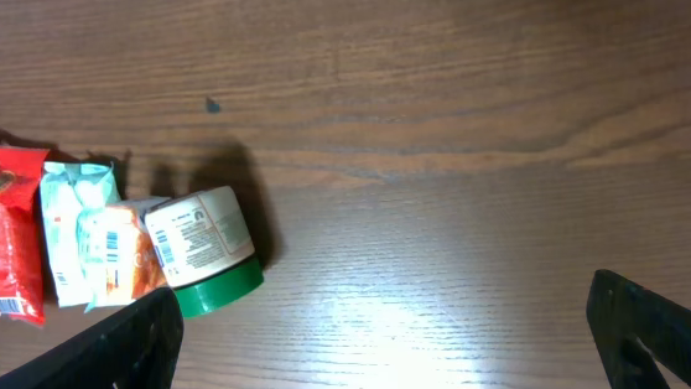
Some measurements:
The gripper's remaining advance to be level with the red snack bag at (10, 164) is 9.9 in.
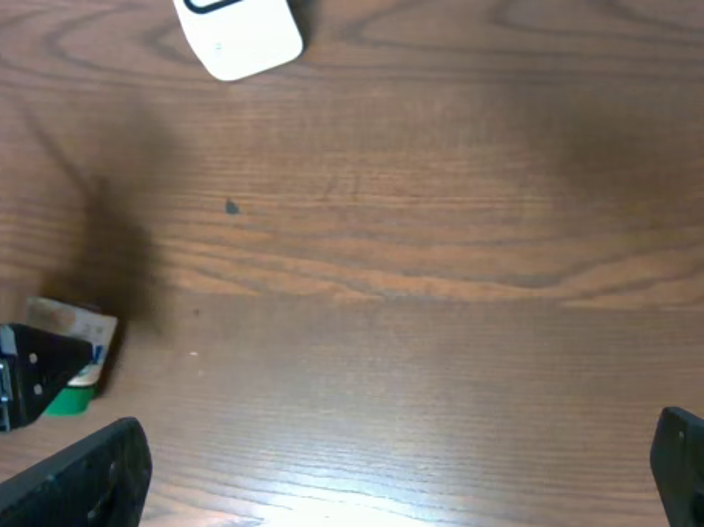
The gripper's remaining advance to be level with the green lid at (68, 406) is 9.4 in.
